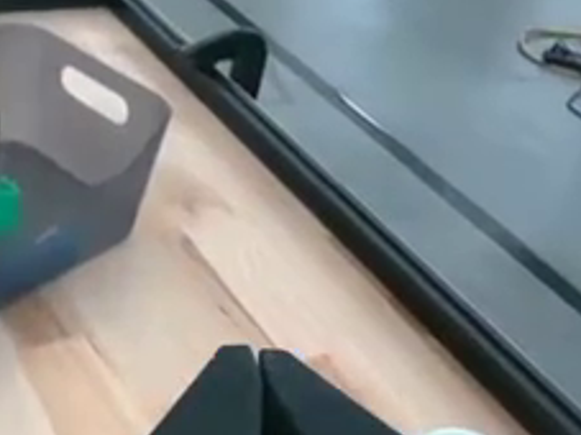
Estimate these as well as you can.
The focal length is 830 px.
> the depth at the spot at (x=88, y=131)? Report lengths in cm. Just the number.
50.9
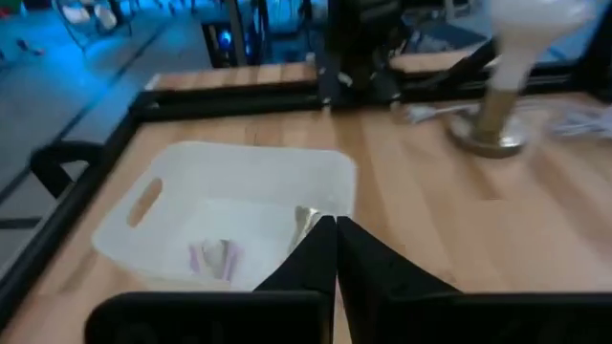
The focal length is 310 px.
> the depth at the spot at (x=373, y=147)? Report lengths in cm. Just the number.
42.5
